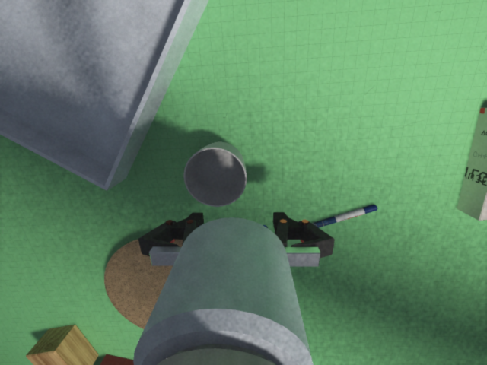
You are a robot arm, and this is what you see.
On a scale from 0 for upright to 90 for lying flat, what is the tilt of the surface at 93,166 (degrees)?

0°

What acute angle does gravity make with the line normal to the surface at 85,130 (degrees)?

0°

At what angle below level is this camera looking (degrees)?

69°

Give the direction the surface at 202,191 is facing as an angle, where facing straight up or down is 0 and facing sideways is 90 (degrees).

86°

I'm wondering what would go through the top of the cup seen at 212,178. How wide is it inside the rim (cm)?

5.2cm

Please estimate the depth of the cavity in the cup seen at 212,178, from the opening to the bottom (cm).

3.4cm

